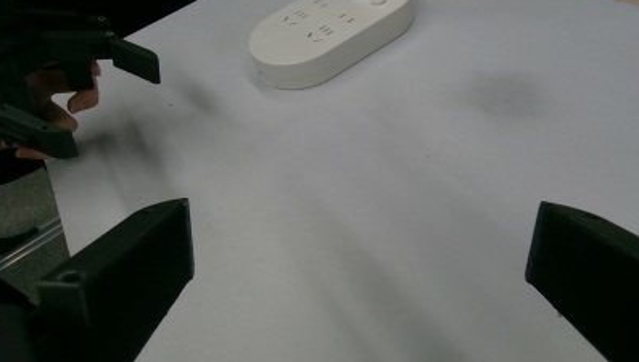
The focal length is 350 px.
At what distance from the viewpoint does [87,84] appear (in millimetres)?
297

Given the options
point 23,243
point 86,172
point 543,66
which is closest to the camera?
point 543,66

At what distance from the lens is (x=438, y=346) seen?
0.617ft

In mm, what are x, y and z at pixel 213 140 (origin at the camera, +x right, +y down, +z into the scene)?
(-97, -37, 322)

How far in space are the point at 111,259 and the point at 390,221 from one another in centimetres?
19.4

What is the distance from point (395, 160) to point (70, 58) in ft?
0.857

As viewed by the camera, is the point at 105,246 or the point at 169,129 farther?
the point at 169,129

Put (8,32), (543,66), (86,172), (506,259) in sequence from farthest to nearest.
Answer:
(86,172) > (543,66) > (8,32) > (506,259)

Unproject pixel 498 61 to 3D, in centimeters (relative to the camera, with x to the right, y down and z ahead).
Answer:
(15.4, -10.3, 29.9)

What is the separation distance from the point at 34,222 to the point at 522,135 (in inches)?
66.31

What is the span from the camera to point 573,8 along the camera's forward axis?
316 mm

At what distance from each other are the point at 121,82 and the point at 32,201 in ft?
4.576

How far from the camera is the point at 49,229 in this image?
1.320 metres

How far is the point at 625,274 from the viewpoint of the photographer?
0.216 feet

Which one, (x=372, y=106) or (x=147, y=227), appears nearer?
(x=147, y=227)

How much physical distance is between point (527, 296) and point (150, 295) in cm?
19.6

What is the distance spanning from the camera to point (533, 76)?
280mm

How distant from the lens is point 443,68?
31.0cm

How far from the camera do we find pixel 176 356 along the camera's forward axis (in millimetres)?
217

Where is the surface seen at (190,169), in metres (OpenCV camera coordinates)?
(-0.112, -0.010, 0.307)

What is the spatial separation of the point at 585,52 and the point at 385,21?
16.8 centimetres

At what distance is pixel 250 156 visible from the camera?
30.0 centimetres
